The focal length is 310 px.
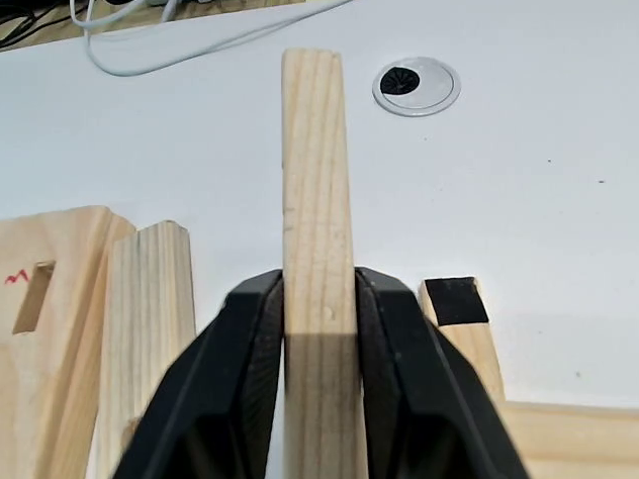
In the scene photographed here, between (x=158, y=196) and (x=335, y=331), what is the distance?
0.17m

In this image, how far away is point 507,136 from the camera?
19.2 cm

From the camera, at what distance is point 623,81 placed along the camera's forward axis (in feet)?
0.66

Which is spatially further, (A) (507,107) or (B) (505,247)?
(A) (507,107)

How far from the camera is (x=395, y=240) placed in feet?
0.55

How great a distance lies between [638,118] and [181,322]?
0.28m

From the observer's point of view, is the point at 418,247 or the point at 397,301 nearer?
the point at 397,301

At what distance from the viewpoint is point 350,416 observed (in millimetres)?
82

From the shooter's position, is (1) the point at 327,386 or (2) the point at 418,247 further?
(2) the point at 418,247

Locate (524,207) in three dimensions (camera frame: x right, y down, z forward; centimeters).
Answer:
(11.1, -1.7, 16.7)

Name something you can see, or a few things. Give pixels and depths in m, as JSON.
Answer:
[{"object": "wooden leg", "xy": [312, 149], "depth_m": 0.112}]

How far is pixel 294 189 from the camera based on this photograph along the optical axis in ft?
0.35

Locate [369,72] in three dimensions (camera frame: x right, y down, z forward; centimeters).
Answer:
(3.7, -12.4, 23.6)

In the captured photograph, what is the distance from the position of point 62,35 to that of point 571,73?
0.48 metres

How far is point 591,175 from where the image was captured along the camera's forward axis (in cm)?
17.1

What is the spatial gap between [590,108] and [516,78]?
4.9 centimetres

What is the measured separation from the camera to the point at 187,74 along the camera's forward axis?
10.38 inches

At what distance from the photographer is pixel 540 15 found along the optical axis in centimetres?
24.1
